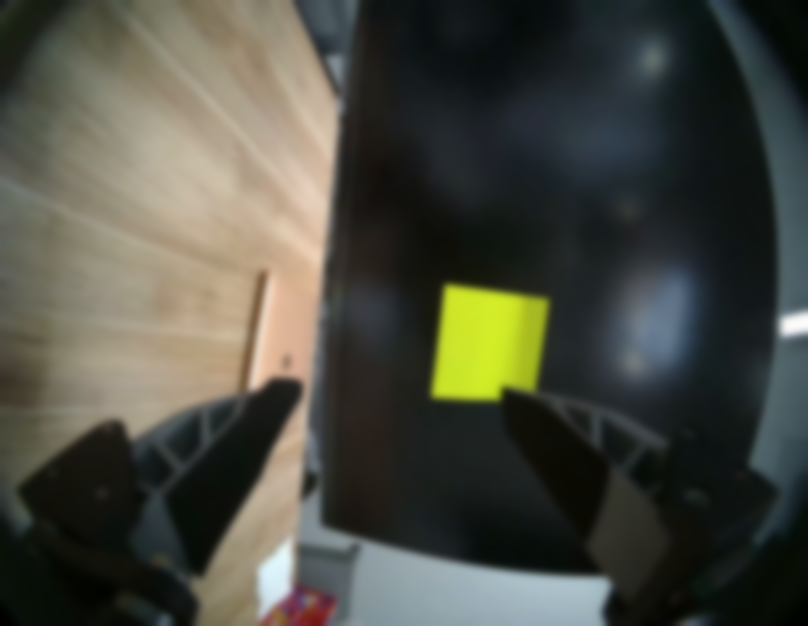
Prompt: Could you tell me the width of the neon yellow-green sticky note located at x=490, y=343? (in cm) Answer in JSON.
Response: {"estimate_cm": 7.4}

